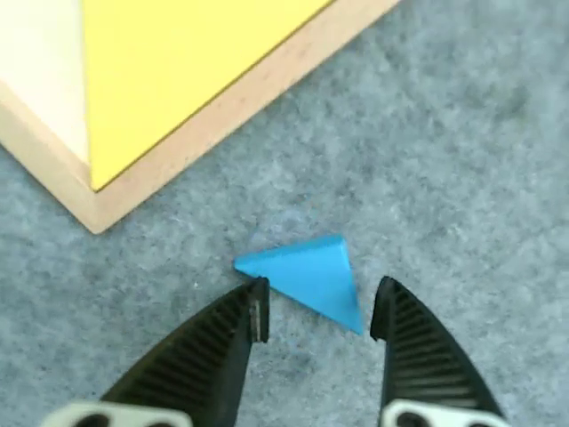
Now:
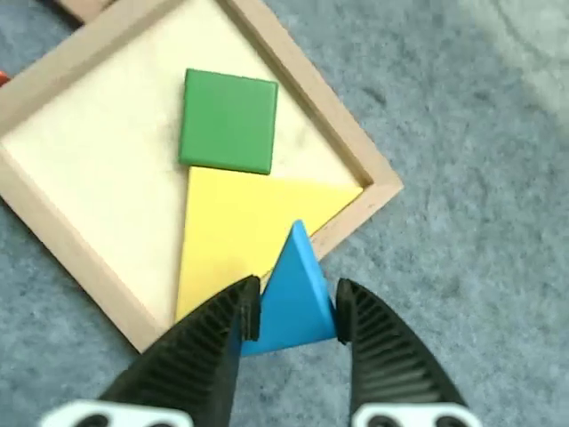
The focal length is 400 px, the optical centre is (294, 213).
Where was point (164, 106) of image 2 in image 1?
out of view
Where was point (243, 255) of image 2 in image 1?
[175, 44]
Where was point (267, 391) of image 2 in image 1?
[234, 239]
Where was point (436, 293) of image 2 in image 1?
[486, 116]
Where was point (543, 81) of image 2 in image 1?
out of view
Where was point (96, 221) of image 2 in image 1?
out of view
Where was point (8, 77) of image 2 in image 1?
out of view
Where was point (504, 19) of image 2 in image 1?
out of view
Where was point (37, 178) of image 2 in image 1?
out of view
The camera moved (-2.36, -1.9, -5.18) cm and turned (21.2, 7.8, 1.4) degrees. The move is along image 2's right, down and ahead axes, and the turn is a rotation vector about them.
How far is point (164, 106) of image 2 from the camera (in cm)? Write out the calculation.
Match in image 1: out of view, so can't triangulate
Depth ≈ 15.6 cm
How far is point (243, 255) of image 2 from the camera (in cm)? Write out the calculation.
Match in image 1: (175, 44)
Lens distortion: small
Corrected for the turn = (175, 44) rotated by (-21.2, -7.8, -1.4) degrees = (122, 201)
Disparity in x = 122 - 243 = -121 px
Pixels from centre = 122 - 294 = -172 px
Depth = (focal length * move right - pixels from centre * move ahead) / disparity = (400 * (-2.36) - (-172) * (-5.18)) / (-121) = (-944 - 890.96) / (-121) = -1834.96 / (-121) = 15.2 cm
